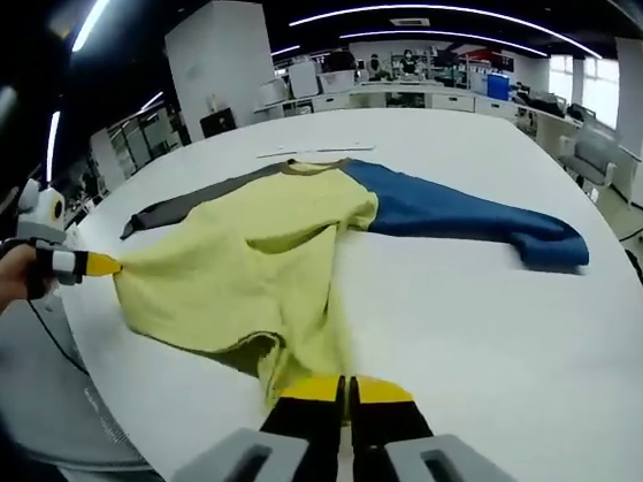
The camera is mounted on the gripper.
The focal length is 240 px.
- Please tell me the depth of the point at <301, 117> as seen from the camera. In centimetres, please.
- 97.2cm
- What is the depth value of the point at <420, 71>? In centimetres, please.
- 428.8cm
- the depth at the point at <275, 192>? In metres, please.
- 0.371m
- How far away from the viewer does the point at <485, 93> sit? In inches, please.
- 68.4in
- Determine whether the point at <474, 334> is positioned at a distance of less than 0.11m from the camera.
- no
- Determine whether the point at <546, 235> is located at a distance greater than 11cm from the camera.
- yes
